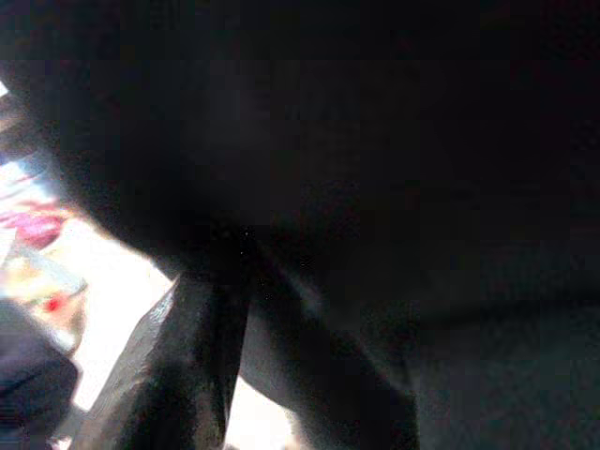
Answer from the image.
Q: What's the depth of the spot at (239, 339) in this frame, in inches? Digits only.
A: 2.9
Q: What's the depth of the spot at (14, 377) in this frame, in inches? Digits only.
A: 10.3
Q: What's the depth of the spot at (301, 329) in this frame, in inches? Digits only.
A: 3.8
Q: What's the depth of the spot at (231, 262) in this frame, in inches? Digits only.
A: 3.0
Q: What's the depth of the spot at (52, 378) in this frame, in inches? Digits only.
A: 10.9
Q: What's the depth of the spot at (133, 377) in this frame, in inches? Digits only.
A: 2.2
